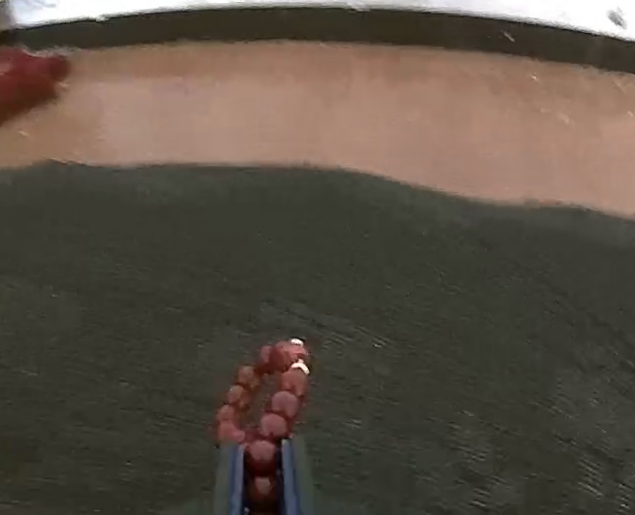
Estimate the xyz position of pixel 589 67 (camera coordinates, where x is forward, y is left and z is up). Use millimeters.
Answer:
(1366, -703, 498)

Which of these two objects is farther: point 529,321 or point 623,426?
point 529,321

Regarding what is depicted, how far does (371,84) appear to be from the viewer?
4.310ft

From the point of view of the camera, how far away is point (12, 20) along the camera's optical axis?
1.499 metres

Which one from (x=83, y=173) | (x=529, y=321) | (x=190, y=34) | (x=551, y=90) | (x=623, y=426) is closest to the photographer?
(x=623, y=426)

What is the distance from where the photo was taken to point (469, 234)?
1.098 ft

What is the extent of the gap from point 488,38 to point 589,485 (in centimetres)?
135.4

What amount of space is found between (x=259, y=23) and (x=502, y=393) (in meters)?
1.379

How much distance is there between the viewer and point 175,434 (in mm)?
253

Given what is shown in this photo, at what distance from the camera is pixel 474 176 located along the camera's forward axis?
1.089 meters

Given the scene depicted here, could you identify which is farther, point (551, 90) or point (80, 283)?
point (551, 90)

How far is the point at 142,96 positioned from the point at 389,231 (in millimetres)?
1158

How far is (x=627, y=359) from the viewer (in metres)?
0.271

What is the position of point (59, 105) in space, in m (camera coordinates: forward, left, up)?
(1.352, 0.630, 0.392)

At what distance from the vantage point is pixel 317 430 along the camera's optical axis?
0.831 ft

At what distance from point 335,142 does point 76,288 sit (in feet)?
2.967

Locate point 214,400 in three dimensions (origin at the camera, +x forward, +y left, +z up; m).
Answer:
(0.265, 0.047, -0.065)

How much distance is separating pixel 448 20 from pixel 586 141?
18.03 inches

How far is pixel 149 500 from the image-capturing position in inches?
9.08

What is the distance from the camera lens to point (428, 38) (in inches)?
55.34

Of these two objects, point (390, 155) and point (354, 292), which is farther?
point (390, 155)

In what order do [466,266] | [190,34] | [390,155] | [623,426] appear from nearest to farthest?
1. [623,426]
2. [466,266]
3. [390,155]
4. [190,34]

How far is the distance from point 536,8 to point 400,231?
1234 millimetres
